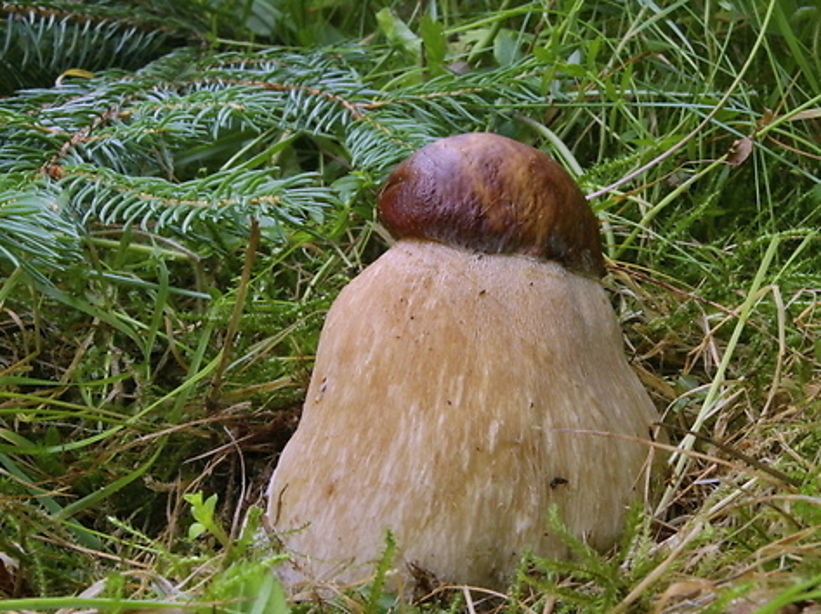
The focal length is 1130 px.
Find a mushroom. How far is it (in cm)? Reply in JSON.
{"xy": [466, 384], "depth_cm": 29.7}
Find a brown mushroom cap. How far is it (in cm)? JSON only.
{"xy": [492, 202], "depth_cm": 30.8}
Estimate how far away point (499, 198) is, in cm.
30.8
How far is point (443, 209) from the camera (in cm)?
31.0
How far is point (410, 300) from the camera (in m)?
0.308
